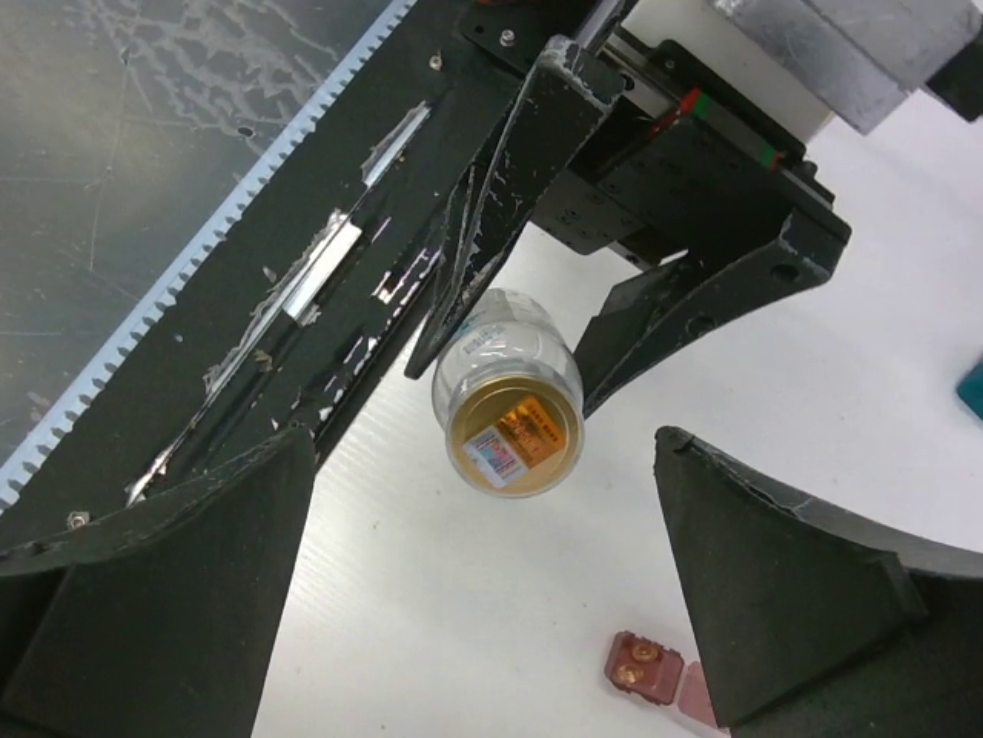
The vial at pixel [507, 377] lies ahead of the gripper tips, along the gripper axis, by 20 millimeters.
